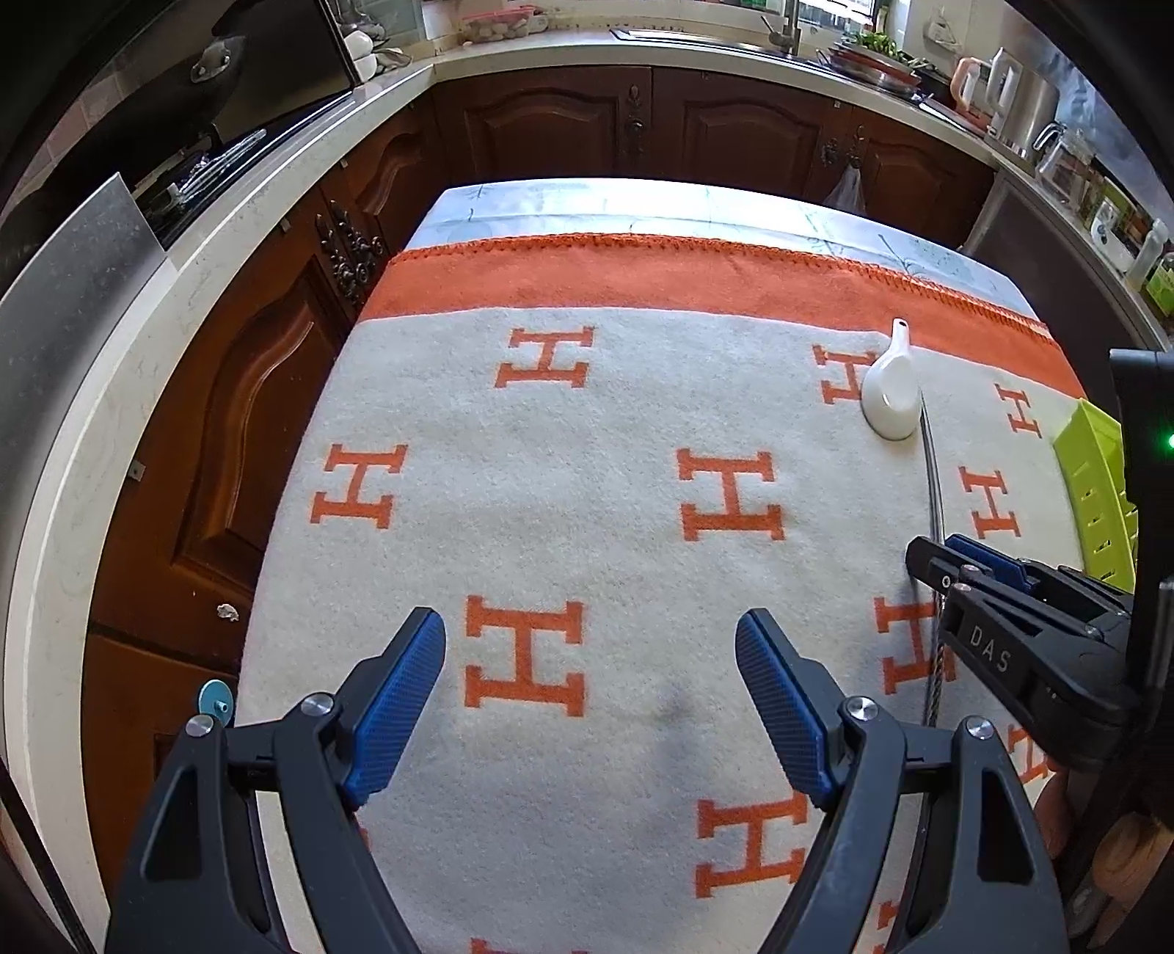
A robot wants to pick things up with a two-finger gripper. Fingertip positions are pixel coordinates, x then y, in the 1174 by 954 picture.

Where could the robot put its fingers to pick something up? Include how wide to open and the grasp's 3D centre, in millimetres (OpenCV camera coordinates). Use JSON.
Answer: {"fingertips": [[834, 347], [931, 390]], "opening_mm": 73, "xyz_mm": [181, -78, 220]}

